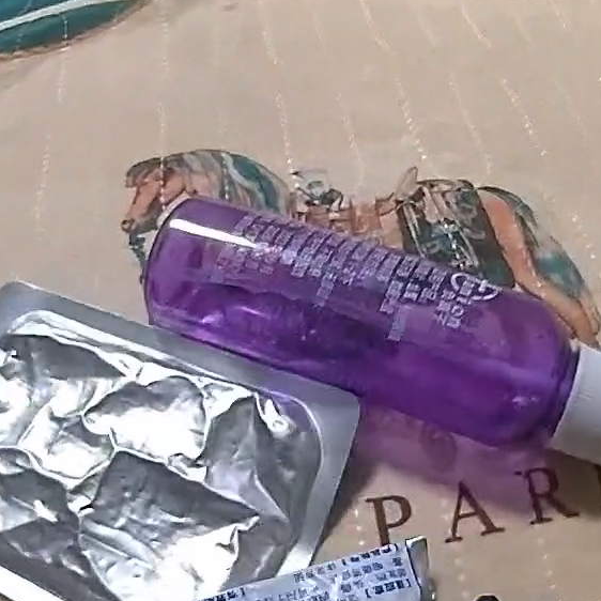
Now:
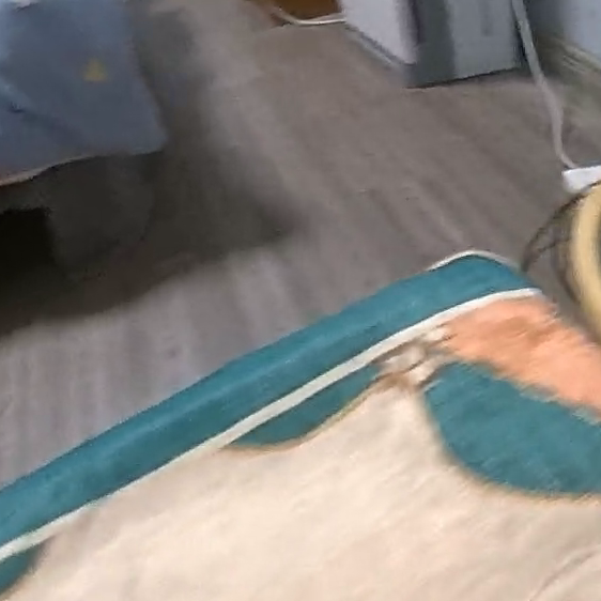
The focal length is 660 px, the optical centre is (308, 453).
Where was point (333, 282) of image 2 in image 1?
hidden
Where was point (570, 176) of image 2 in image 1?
out of view
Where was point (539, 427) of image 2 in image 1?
out of view
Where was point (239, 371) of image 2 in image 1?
out of view
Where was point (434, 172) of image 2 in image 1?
out of view
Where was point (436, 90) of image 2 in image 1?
out of view
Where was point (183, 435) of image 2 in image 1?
out of view
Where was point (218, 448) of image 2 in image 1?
out of view
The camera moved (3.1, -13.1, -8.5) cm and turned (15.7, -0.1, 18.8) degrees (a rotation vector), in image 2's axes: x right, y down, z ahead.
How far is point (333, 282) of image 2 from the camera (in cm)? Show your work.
In image 1: hidden, so can't triangulate
Estimated depth ≈ 77.4 cm
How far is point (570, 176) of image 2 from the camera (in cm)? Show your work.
In image 1: out of view, so can't triangulate
Estimated depth ≈ 77.7 cm
